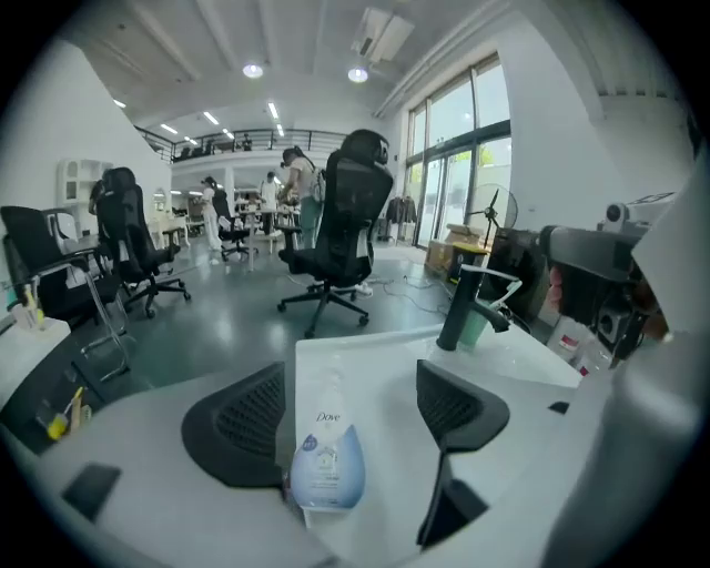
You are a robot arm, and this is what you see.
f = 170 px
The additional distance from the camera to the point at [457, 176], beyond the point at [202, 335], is 2.36 metres.
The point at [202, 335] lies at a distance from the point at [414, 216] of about 5.59 metres.
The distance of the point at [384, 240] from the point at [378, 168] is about 5.52 metres.
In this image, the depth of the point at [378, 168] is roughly 0.80 metres.
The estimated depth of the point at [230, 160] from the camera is 3.90 metres.
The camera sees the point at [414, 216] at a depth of 4.98 metres.
